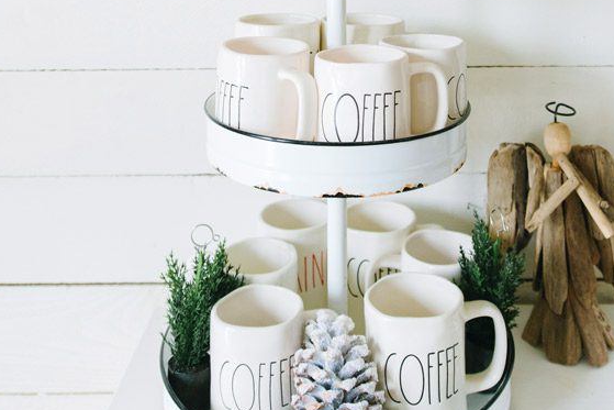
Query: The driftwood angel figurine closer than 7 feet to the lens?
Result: Yes
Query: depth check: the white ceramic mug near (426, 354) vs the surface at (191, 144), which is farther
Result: The surface at (191, 144)
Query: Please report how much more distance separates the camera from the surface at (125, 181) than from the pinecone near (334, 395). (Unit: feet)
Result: Approx. 1.3 feet
